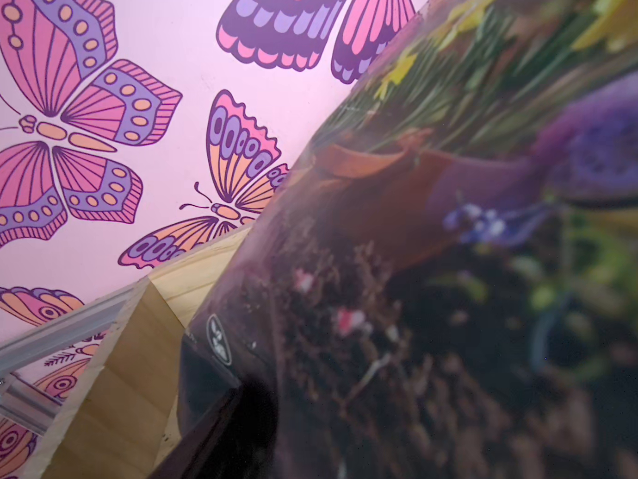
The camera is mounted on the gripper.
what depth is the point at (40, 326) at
18.1 inches
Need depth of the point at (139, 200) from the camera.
16.0 inches
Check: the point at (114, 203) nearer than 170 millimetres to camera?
no
